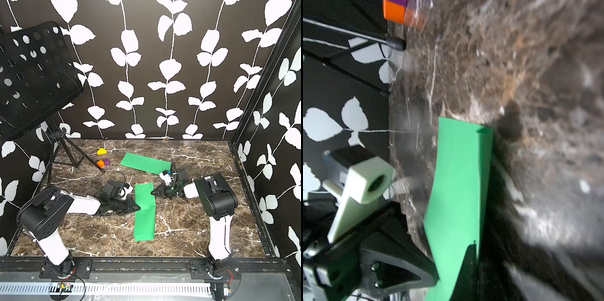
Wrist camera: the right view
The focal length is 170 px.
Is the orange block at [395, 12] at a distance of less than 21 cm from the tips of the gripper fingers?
nope
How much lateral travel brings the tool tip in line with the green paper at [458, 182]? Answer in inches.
0.5 in left
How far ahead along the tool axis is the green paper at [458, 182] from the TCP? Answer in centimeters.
approximately 4.2 cm
